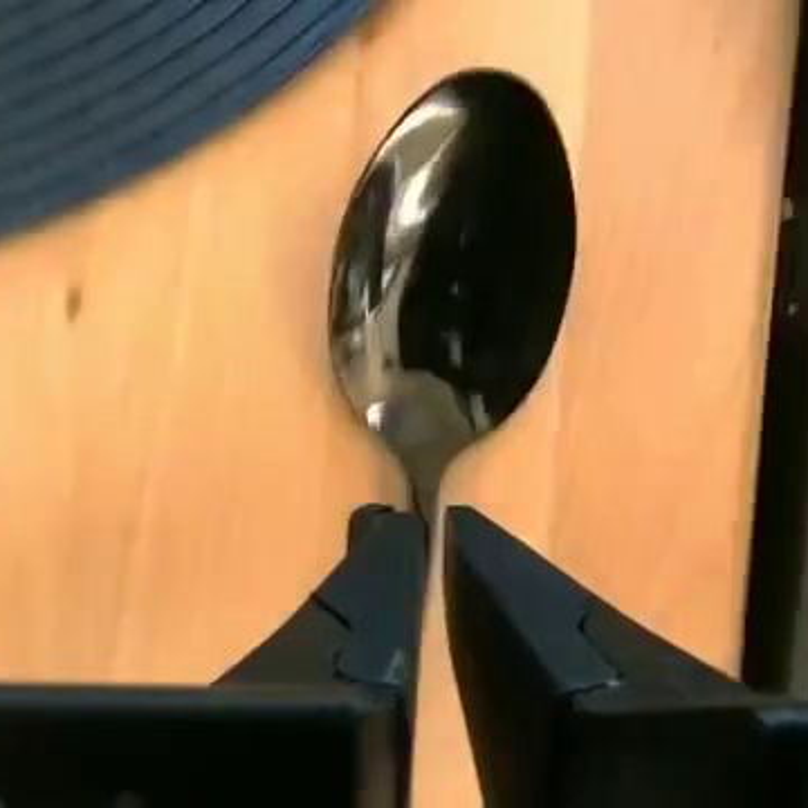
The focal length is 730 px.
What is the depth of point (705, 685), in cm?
5.6
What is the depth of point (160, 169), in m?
0.143
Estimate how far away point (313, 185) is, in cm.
14.9
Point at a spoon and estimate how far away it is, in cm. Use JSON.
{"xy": [454, 256], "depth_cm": 13.6}
